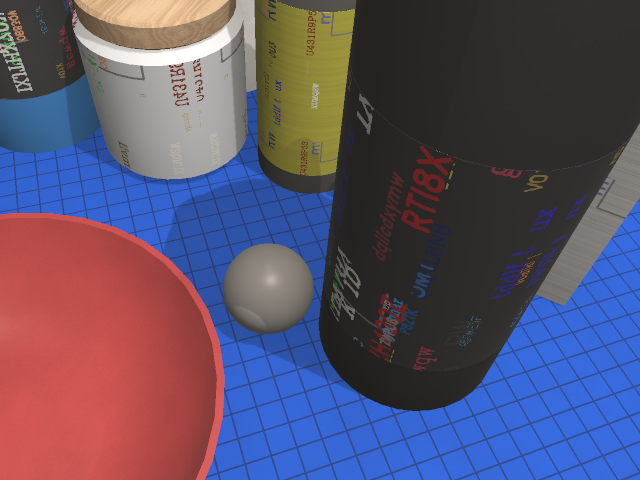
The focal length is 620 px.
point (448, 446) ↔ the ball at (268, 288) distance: 4.2 inches
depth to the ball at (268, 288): 10.6 inches
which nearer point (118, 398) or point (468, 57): point (468, 57)
